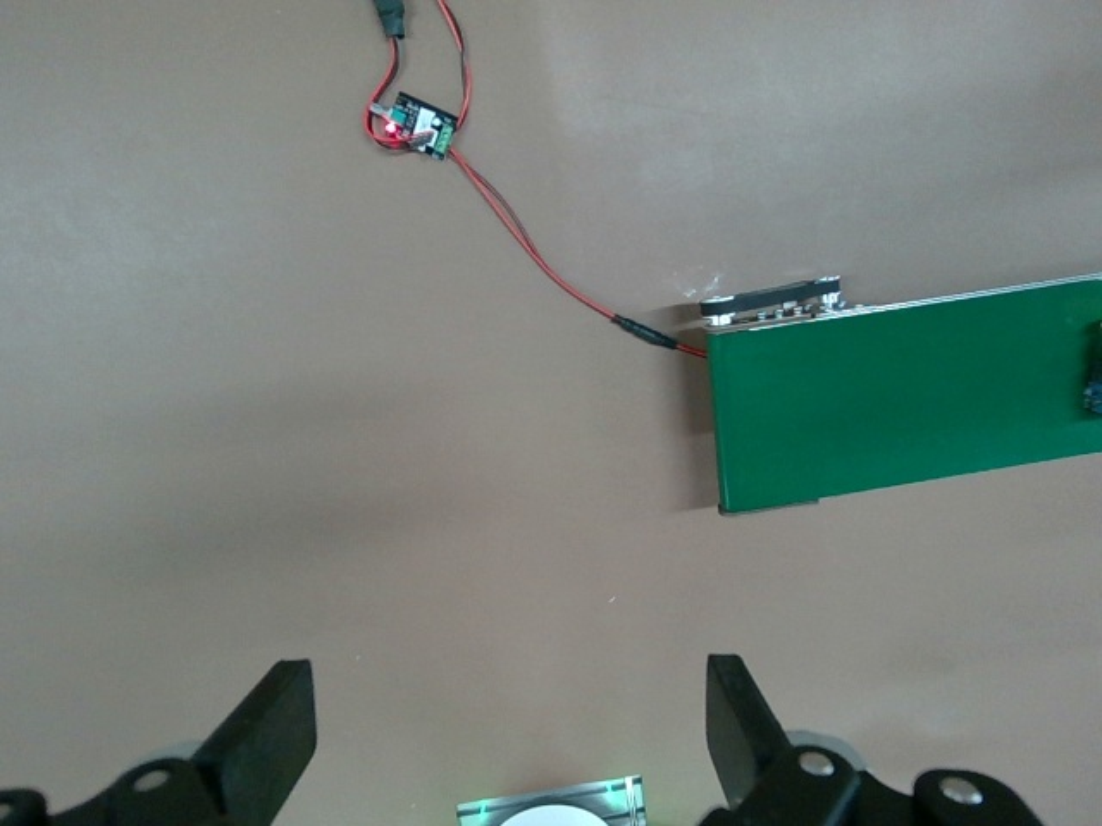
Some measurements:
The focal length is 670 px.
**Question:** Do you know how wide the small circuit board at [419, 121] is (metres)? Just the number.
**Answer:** 0.034

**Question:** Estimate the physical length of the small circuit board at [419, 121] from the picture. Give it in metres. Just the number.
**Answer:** 0.052

